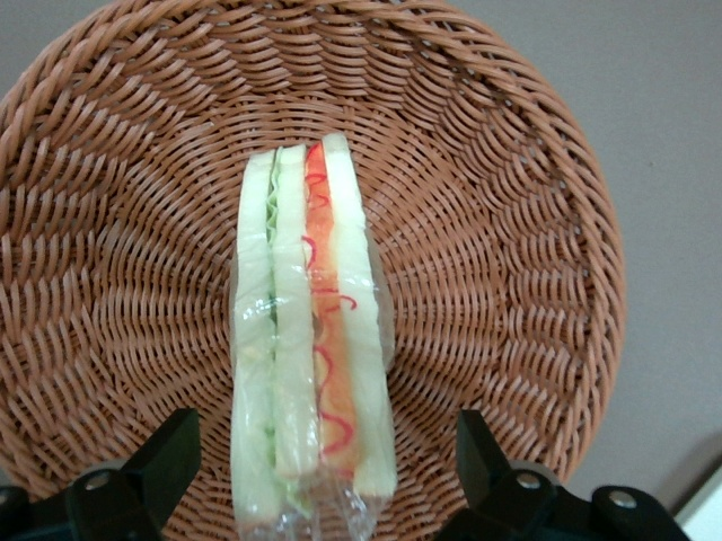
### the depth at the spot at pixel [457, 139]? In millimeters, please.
213

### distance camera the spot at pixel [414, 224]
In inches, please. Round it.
9

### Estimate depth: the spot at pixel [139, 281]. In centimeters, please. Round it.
23

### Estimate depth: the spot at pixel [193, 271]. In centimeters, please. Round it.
23

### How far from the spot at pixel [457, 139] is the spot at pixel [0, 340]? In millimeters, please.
231

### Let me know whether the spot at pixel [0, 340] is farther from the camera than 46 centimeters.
no

